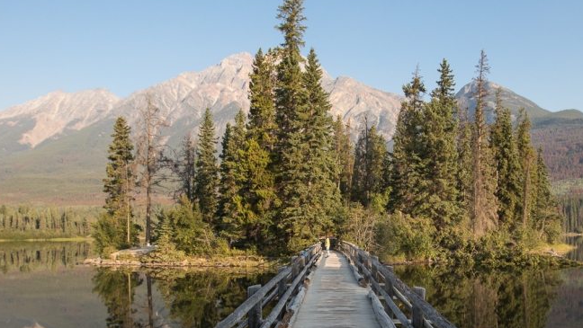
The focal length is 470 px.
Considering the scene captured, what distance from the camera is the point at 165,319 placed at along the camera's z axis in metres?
22.8

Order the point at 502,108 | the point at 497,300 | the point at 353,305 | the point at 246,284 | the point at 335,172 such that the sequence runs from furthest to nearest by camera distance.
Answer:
the point at 502,108 → the point at 335,172 → the point at 246,284 → the point at 497,300 → the point at 353,305

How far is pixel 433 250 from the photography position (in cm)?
3961

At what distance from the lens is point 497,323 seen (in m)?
18.9

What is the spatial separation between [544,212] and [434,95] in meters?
23.9

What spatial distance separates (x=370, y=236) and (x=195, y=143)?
25.4 metres

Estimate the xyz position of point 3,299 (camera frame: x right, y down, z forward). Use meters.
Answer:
(-18.07, 8.61, 30.75)

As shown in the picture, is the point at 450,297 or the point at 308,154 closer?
the point at 450,297

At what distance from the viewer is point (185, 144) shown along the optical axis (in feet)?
185

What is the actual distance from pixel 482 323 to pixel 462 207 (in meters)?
25.3

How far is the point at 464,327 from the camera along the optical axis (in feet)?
58.7

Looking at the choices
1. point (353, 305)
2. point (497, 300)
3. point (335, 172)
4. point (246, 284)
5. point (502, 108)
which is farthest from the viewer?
point (502, 108)

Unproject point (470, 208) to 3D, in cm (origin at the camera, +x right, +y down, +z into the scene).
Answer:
(1662, 408, 4203)

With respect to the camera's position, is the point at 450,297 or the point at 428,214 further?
the point at 428,214

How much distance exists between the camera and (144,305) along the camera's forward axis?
86.9 feet

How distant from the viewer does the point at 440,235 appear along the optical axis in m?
40.1

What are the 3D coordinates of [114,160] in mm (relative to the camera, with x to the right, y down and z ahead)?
(-17422, -288, 48297)

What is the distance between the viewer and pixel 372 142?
5455 cm

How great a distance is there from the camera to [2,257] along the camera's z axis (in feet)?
208

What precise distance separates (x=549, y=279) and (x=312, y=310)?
2699 centimetres

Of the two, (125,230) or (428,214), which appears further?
(125,230)

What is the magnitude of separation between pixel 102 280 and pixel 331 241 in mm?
18058

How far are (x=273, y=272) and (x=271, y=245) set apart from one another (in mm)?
4502
